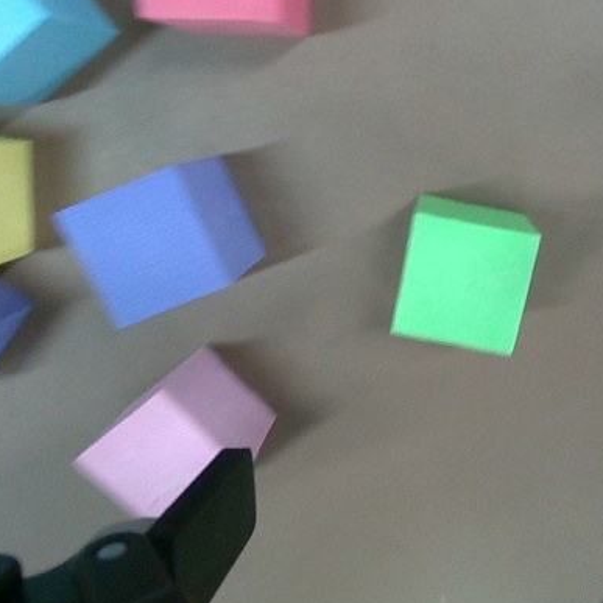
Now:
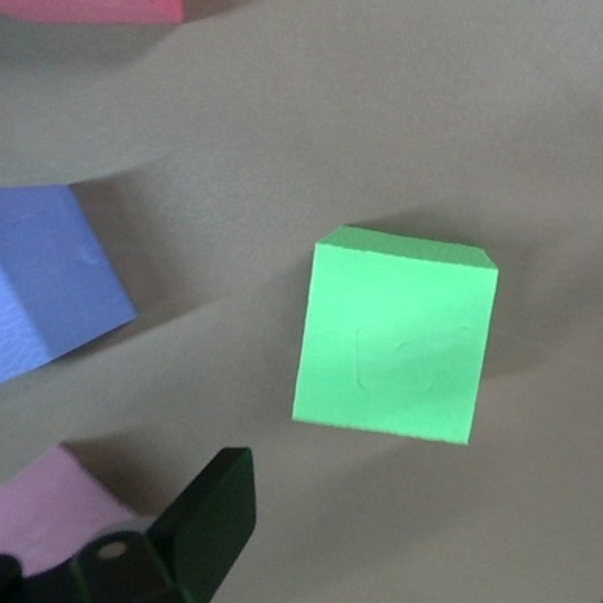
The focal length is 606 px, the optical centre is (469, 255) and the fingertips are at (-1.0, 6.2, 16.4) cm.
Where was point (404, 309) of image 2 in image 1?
[474, 260]
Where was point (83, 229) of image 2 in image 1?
[232, 190]
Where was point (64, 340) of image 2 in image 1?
[235, 271]
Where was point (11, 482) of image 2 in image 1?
[179, 369]
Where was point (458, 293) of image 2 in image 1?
[511, 251]
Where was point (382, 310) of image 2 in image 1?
[458, 261]
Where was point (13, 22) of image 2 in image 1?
[182, 35]
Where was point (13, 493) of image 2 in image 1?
[180, 377]
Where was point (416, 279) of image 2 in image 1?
[484, 240]
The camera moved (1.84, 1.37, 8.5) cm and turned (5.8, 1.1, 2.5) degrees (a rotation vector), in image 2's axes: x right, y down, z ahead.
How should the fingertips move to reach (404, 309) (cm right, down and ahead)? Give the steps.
Match in image 1: (474, 260)
Lens distortion: small
Without the rotation = (474, 260) rotated by (-5.8, -1.1, -2.5) degrees = (464, 322)
Disparity in x = 464 - 404 = 60 px
Pixels from centre = 464 - 469 = -5 px
Depth = (focal length × move right - pixels from centre × move ahead) / disparity = (606 × 1.84 - (-5) × 8.5) / 60 = (1115.04 - (-42.5)) / 60 = 1157.54 / 60 = 19.3 cm
Right of the camera = (x - centre x) × depth / focal length = (404 - 469) × 19.3 / 606 = -2.1 cm
Down from the camera = (y - centre y) × depth / focal length = (309 - 255) × 19.3 / 606 = 1.7 cm
Offset = (right, down, depth) - fingertips = (-2.1, 1.7, 19.3) - (-1.0, 6.2, 16.4) = (-1.1, -4.5, 2.9) cm
Between the fingers? no
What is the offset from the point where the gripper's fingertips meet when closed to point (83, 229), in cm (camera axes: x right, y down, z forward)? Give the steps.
Match in image 1: (232, 190)
Lens distortion: small
Without the rotation = (232, 190) rotated by (-5.8, -1.1, -2.5) degrees = (218, 262)
Disparity in x = 218 - 83 = 135 px
Pixels from centre = 218 - 469 = -251 px
Depth = (focal length × move right - pixels from centre × move ahead) / disparity = (606 × 1.84 - (-251) × 8.5) / 135 = (1115.04 - (-2133.5)) / 135 = 3248.54 / 135 = 24.1 cm
Right of the camera ≈ -15.5 cm
Down from the camera ≈ -1.0 cm
Offset = (right, down, depth) - fingertips = (-15.5, -1.0, 24.1) - (-1.0, 6.2, 16.4) = (-14.5, -7.2, 7.7) cm
Between the fingers? no
